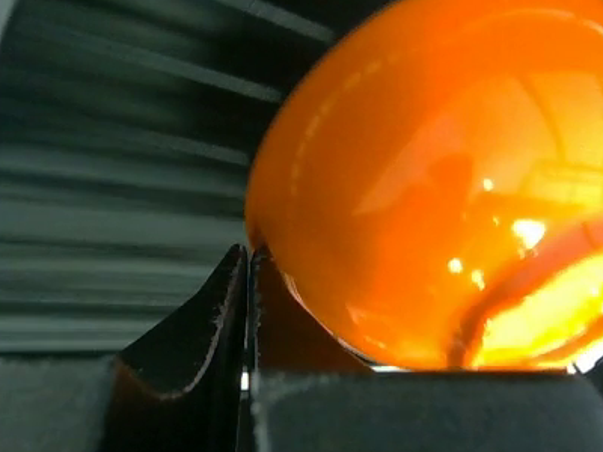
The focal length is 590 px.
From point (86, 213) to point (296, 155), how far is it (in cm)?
7.6

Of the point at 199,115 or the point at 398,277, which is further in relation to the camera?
the point at 199,115

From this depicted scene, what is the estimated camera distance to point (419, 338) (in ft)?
0.446

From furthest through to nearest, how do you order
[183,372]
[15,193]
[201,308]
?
[15,193]
[201,308]
[183,372]

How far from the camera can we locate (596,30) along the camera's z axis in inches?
4.93

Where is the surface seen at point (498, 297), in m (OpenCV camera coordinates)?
(0.041, 0.015, 0.126)

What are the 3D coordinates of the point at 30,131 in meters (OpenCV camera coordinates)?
(-0.068, -0.024, 0.144)

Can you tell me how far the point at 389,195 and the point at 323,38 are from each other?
61 mm

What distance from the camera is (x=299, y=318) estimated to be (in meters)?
0.097

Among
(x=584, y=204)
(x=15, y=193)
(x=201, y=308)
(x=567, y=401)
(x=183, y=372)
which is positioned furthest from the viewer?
(x=15, y=193)

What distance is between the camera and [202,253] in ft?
0.663

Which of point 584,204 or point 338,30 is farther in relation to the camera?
point 338,30

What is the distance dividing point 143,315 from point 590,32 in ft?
0.542

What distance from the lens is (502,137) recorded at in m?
0.118

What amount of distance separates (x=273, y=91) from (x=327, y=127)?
0.157ft

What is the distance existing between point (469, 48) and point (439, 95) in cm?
1.1

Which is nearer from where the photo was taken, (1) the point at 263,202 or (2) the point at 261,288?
(2) the point at 261,288

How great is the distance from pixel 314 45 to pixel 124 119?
5.6 cm

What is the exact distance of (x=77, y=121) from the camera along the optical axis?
148 mm

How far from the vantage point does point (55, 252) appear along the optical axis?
0.576ft

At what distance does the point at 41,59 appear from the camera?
131 mm

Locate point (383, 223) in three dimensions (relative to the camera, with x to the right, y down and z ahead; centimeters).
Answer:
(1.7, -0.1, 12.5)

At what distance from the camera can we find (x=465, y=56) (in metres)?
0.115
